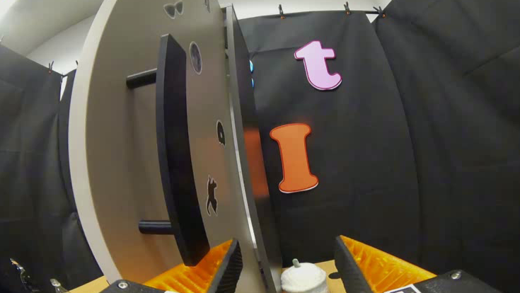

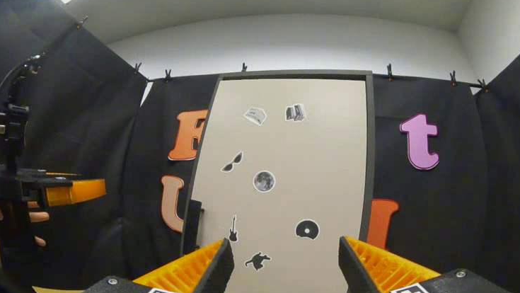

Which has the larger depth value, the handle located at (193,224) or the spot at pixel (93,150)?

It's the spot at pixel (93,150).

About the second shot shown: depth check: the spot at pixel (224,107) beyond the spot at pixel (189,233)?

Yes

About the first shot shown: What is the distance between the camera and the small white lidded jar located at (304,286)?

488 mm from the camera.

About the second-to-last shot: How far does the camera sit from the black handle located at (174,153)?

About 111 mm from the camera.

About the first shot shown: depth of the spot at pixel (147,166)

It's 135 mm away.

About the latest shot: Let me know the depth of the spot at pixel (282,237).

It's about 380 mm away.

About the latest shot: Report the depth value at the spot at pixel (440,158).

925 mm, roughly.

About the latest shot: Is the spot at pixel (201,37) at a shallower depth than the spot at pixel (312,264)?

No

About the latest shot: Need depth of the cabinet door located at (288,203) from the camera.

398 mm from the camera.

